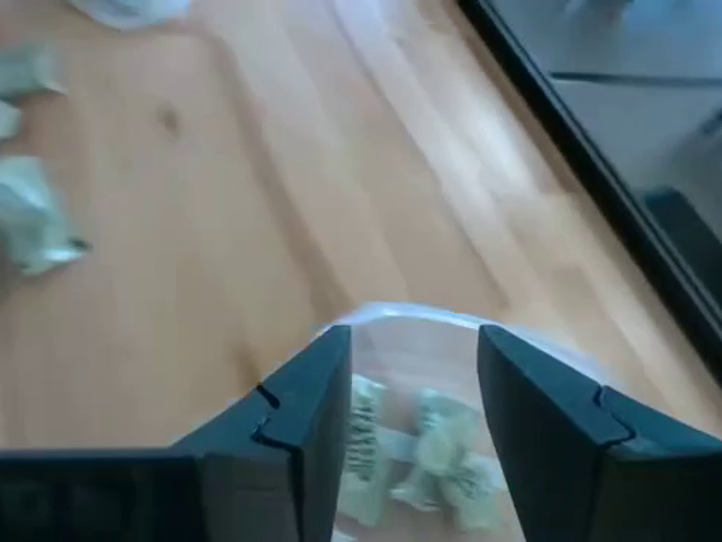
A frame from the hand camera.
Q: closer to camera: pixel (x=78, y=237) or pixel (x=558, y=237)?
A: pixel (x=78, y=237)
Q: Tell me the distance between the camera and pixel (x=591, y=411). [m]
A: approx. 0.067 m
Q: How far is it from pixel (x=658, y=163) over to pixel (x=719, y=351) in m?
A: approx. 2.196 m
Q: Need depth of pixel (x=378, y=167) from the camera. [m]
A: approx. 0.297 m
Q: Can you tell how far pixel (x=719, y=351) is from the camera in m?
A: approx. 0.298 m
Q: Compute the depth of pixel (x=658, y=163) in camera coordinates. [m]
A: approx. 2.122 m
